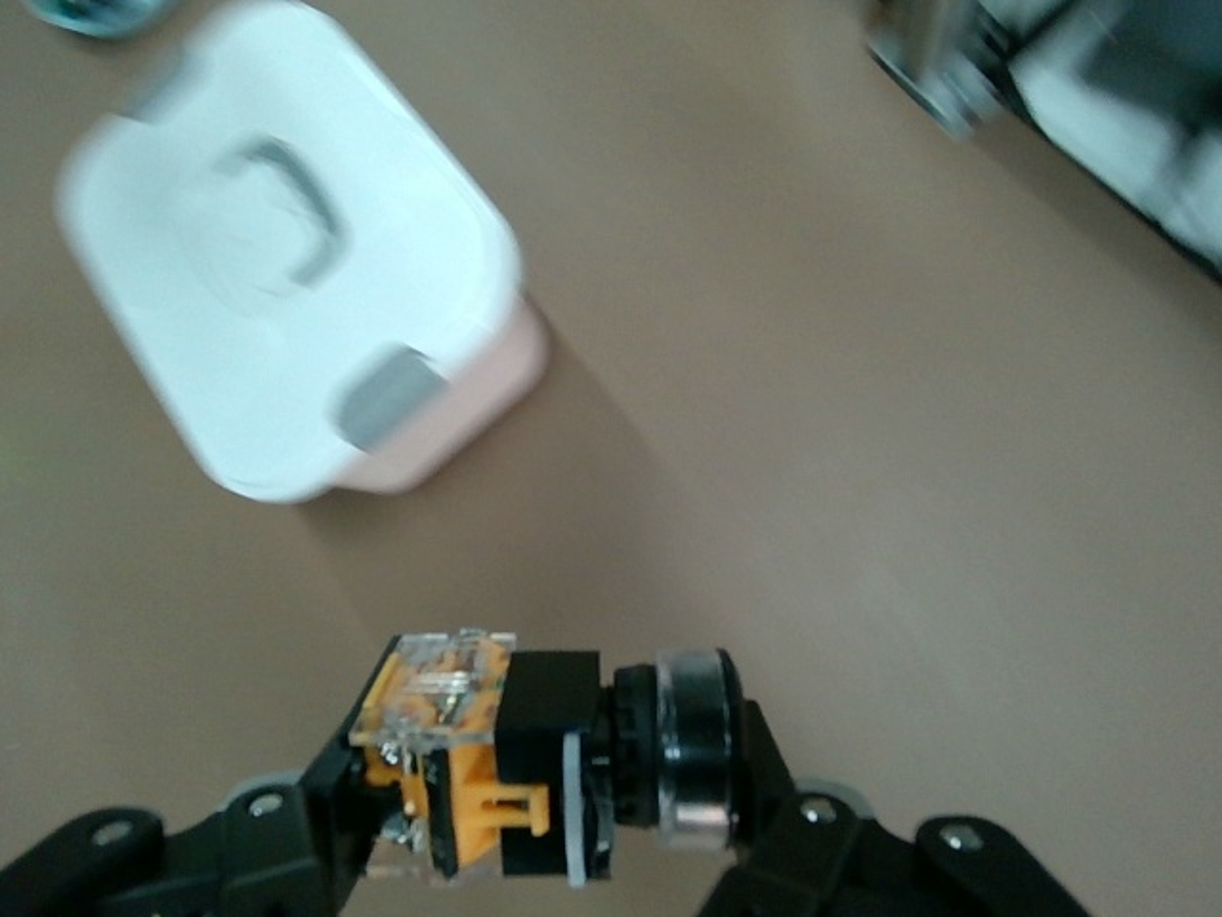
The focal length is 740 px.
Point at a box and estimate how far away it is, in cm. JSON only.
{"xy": [289, 251], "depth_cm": 47.3}
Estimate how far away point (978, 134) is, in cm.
53.7
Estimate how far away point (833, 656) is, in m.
0.490
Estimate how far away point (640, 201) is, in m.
0.590
